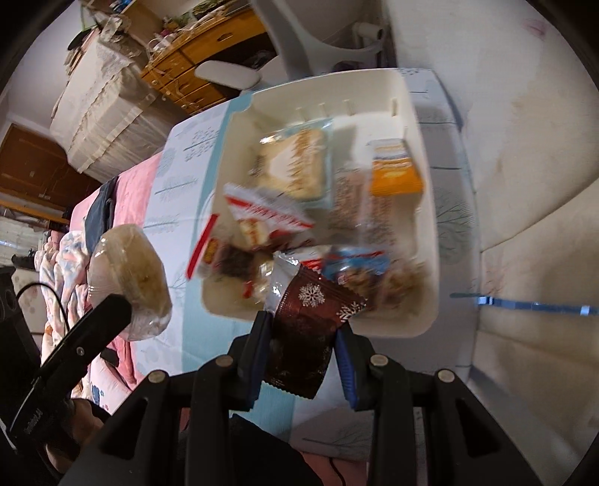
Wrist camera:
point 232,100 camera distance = 42 centimetres
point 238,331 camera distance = 32 centimetres
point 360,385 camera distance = 7 centimetres
